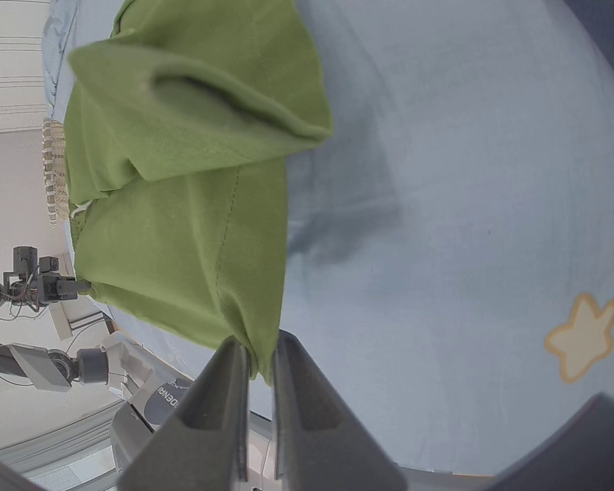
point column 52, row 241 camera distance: 2.014 m
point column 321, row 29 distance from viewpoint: 0.085 m
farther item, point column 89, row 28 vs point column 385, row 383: point column 89, row 28
